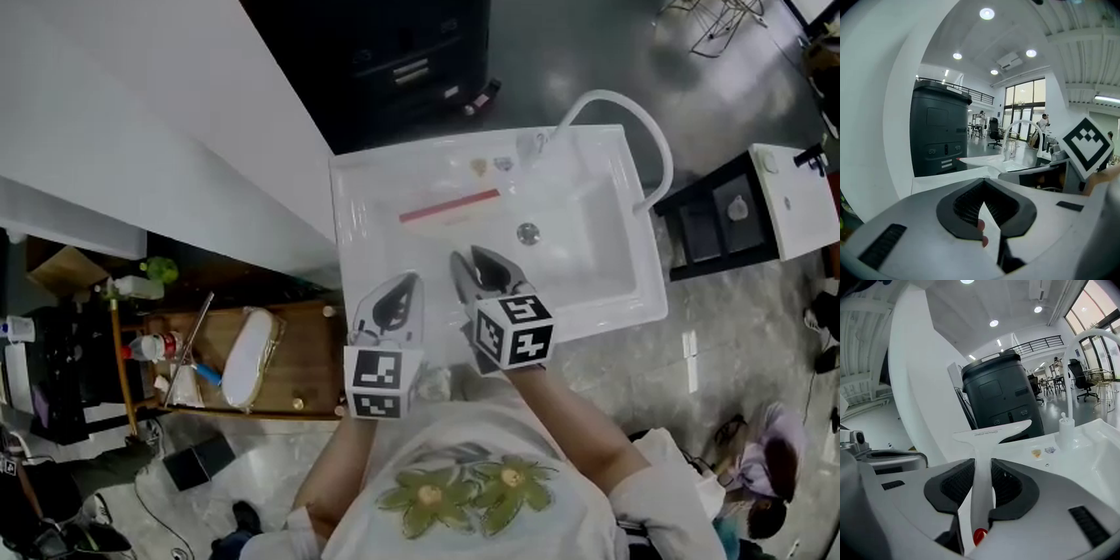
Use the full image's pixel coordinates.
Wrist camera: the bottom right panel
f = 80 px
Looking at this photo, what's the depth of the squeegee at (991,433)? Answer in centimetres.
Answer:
12.8 centimetres
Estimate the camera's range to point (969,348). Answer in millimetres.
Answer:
3945 millimetres
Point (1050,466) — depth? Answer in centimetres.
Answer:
21.0 centimetres
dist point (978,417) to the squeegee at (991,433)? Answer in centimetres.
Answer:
55.5 centimetres
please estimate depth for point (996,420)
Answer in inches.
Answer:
24.7 inches
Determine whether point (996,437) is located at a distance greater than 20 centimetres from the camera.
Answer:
No
